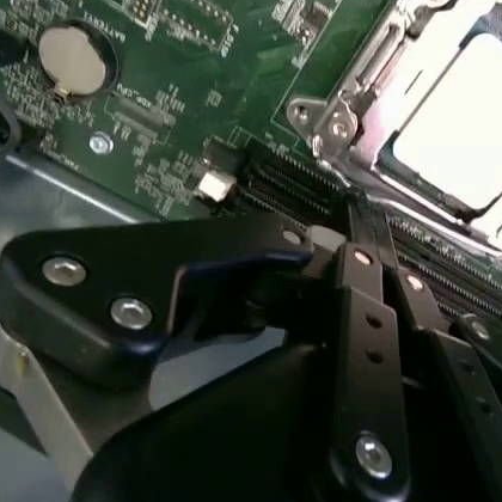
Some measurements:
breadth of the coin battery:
2 cm
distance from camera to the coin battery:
14 cm
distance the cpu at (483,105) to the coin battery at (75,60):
12 cm
